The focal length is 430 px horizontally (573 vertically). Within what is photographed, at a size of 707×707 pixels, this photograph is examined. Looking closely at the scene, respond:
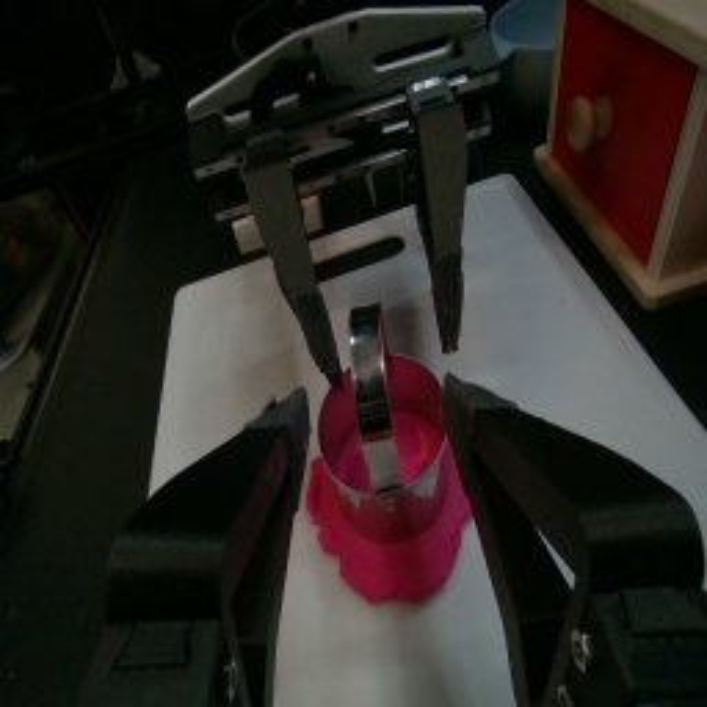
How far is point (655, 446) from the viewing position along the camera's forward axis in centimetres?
20.1

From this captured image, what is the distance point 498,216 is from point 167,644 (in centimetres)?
30.8

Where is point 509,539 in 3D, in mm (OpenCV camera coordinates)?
(40, 36, 111)

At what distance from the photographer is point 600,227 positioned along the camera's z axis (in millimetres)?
264

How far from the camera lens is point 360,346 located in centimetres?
15.7

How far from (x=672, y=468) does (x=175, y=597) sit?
21.4 cm

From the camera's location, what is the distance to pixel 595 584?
2.78 inches

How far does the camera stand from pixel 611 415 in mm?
214

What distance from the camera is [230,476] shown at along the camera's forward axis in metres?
0.09

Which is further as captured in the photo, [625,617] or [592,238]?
[592,238]

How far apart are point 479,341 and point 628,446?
0.284ft

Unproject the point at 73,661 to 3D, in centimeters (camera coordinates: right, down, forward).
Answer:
(-12.6, 10.4, 19.3)

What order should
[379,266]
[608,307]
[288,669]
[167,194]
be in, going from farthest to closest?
[167,194] → [379,266] → [608,307] → [288,669]

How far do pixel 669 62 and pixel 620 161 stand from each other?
0.05m

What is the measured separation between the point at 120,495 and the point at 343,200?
0.797 ft

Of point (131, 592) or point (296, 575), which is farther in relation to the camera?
point (296, 575)

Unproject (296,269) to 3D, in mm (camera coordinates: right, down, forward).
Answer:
(-26, -29, 198)

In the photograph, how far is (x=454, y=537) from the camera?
0.629ft

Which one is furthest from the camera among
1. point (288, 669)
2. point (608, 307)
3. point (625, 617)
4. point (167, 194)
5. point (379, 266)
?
point (167, 194)

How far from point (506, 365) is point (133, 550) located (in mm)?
212

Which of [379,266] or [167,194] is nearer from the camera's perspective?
[379,266]

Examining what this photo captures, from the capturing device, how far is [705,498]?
184mm

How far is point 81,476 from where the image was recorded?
253mm
